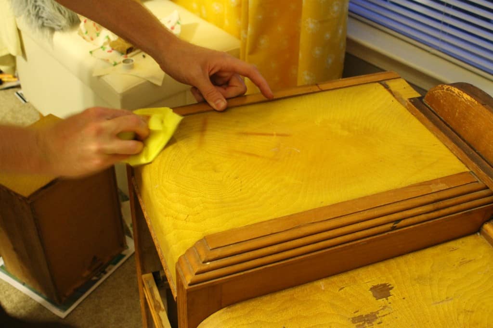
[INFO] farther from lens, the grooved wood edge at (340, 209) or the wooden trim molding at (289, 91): the wooden trim molding
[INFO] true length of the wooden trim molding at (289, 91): 352 millimetres
